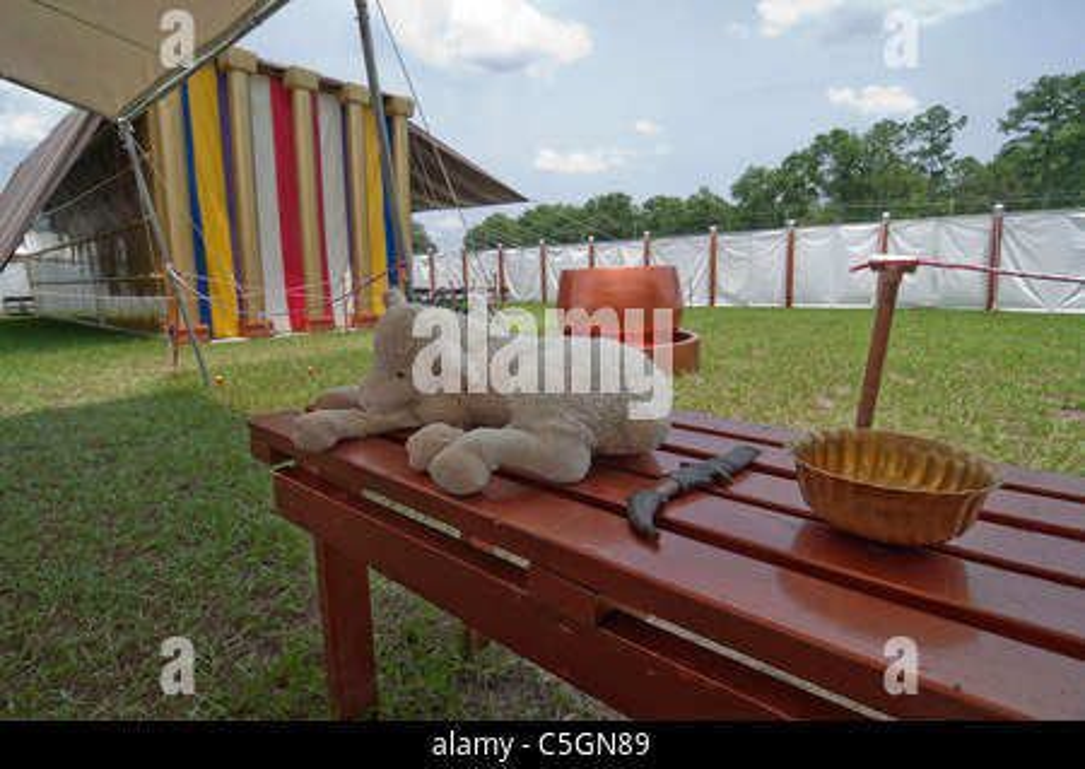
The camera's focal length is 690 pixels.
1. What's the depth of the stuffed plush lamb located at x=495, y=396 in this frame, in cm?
103.5
